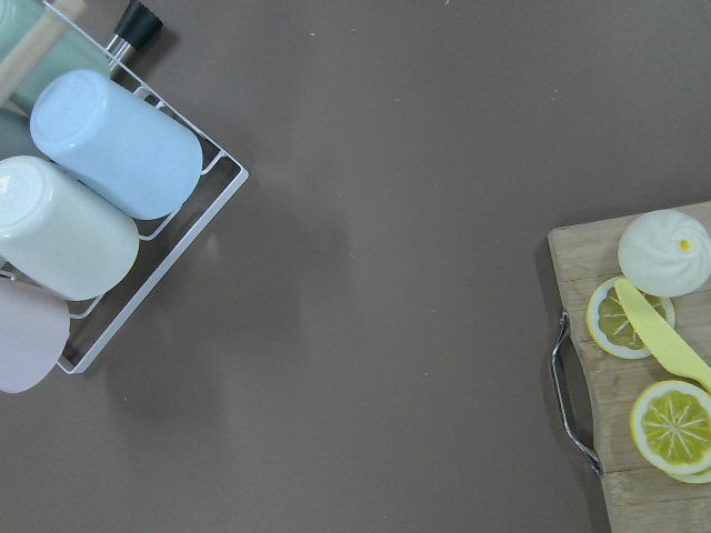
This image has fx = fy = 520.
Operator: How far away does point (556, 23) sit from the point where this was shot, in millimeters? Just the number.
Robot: 423
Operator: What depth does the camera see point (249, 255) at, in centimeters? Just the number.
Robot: 43.2
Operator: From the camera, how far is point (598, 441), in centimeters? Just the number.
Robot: 36.0
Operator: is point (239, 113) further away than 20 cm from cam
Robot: yes
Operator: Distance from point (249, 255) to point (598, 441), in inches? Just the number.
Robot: 11.7
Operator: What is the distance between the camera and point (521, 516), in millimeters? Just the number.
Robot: 369
